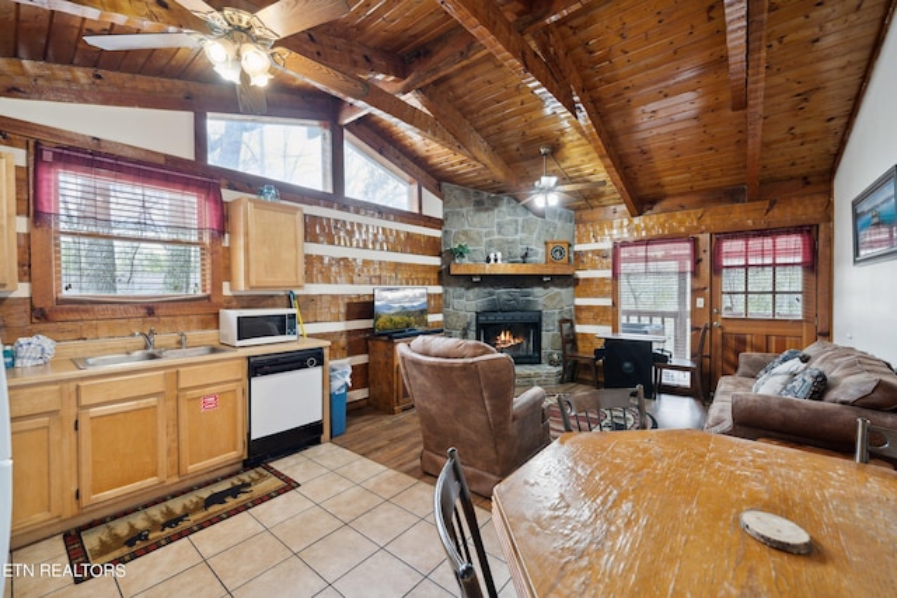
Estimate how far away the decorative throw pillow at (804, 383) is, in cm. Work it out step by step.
Endpoints: (783, 388), (827, 388)
True size ≈ 25.5 cm
Size in the image = 827 - 783 = 44 px
Focal length ≈ 390 px
Depth = focal length × true size / size in the image = 390 × 25.5 / 44 = 226.0 cm
